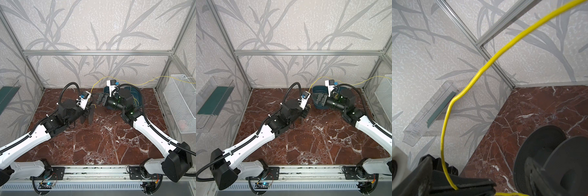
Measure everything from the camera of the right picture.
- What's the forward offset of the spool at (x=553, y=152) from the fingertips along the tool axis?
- 8 cm
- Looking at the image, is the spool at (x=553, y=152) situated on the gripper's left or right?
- Right
